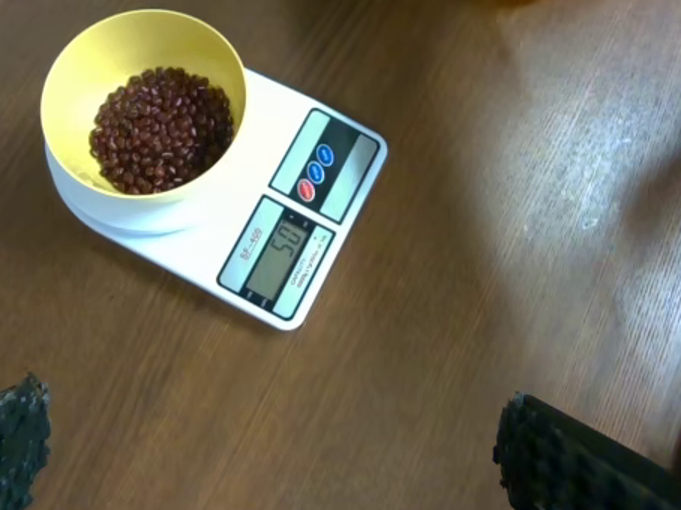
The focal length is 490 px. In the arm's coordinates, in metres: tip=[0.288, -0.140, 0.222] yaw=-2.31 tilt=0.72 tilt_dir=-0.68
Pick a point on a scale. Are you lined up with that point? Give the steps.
Scale: at (248, 242)
Spot straight below the gripper: (296, 387)
Error right in the picture ≈ -0.032 m
Error up in the picture ≈ 0.093 m
Picture right, in the arm's axes = (cos(yaw), sin(yaw)) = (cos(-2.31), sin(-2.31)) = (-0.674, -0.739)
Picture up, in the arm's axes = (-sin(yaw), cos(yaw)) = (0.739, -0.674)
Move = error right × picture right + error up × picture up = -0.032 × (-0.674, -0.739) + 0.093 × (0.739, -0.674) = (0.090, -0.039) m
New position = tip + move = (0.288, -0.140) + (0.090, -0.039) = (0.378, -0.179) m
Length of the move = √(0.090² + (-0.039)²) = 0.098 m
Lined up (within 0.02 m)? 0.098 ≥ 0.02, so no
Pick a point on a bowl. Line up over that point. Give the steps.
Bowl: at (138, 41)
Spot straight below the gripper: (296, 387)
Error right in the picture ≈ -0.099 m
Error up in the picture ≈ 0.211 m
Picture right, in the arm's axes = (cos(yaw), sin(yaw)) = (cos(-2.31), sin(-2.31)) = (-0.674, -0.739)
Picture up, in the arm's axes = (-sin(yaw), cos(yaw)) = (0.739, -0.674)
Move = error right × picture right + error up × picture up = -0.099 × (-0.674, -0.739) + 0.211 × (0.739, -0.674) = (0.223, -0.069) m
New position = tip + move = (0.288, -0.140) + (0.223, -0.069) = (0.511, -0.209) m
Length of the move = √(0.223² + (-0.069)²) = 0.233 m
Lined up to begin with (within 0.02 m)? 0.233 ≥ 0.02, so no
